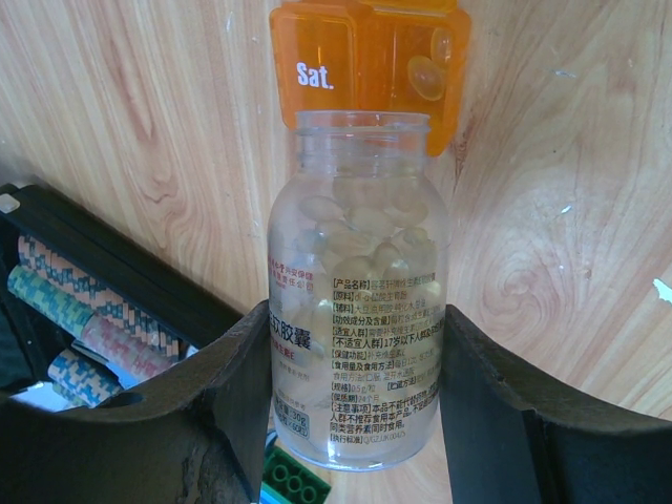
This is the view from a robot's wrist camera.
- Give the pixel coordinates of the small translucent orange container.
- 373,63
